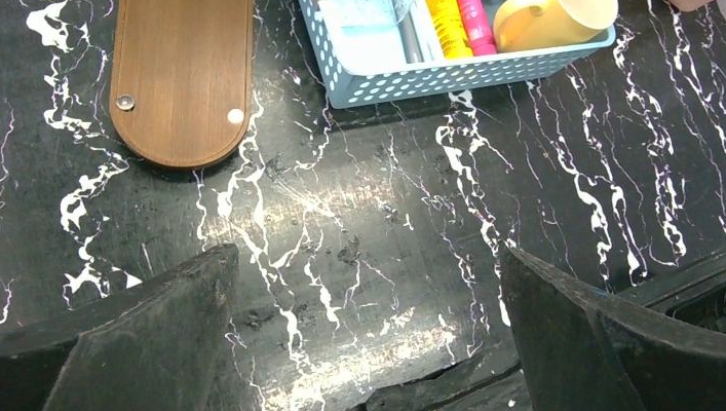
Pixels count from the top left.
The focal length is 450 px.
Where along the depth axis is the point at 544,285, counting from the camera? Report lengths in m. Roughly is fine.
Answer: 0.11 m, roughly.
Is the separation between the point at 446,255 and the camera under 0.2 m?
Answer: nope
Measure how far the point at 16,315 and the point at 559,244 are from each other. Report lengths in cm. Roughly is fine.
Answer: 46 cm or so.
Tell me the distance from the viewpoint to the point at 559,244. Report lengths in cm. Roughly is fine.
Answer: 45 cm or so.
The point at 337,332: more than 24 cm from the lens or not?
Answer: yep
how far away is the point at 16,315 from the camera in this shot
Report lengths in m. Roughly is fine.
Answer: That's 0.30 m.
